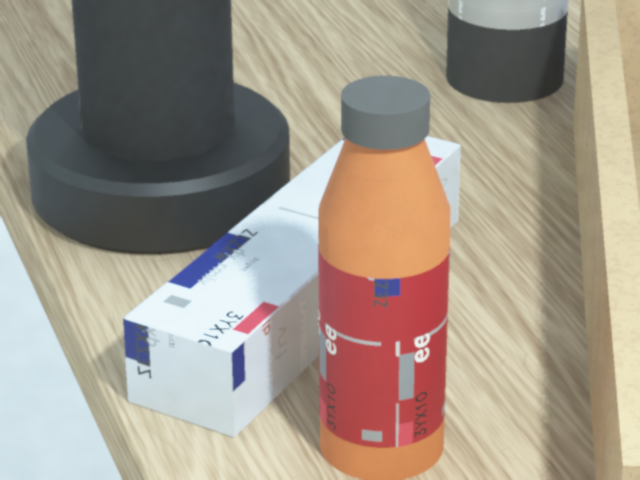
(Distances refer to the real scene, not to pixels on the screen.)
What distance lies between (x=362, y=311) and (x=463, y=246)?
0.188m

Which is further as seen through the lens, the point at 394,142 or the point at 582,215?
the point at 582,215

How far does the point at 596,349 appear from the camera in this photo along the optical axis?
2.397 feet

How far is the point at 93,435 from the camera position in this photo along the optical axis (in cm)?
215.7

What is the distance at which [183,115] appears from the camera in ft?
2.772

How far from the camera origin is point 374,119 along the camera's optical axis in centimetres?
64.7

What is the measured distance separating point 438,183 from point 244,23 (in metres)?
0.415

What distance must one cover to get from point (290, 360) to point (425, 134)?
0.454ft

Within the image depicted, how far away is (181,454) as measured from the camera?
72.5 centimetres

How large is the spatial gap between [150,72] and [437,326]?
208 mm

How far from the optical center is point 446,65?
3.285 feet

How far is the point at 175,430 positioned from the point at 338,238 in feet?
0.388

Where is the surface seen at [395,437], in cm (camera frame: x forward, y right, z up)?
(70.1, 2.7, -7.0)

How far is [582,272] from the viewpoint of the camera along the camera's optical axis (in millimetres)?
836

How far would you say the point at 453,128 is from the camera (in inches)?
37.58

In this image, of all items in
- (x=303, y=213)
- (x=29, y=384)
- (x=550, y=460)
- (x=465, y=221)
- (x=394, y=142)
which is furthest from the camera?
(x=29, y=384)

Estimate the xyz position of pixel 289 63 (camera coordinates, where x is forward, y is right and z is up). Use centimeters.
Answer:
(102.0, -1.6, 9.2)

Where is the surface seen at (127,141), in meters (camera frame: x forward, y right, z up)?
(0.849, -0.083, 0.043)

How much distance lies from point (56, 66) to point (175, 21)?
0.693 ft

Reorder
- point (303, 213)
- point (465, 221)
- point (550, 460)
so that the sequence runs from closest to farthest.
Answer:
point (550, 460)
point (303, 213)
point (465, 221)

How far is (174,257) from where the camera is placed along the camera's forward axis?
2.787 feet

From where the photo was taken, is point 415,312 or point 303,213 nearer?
point 415,312
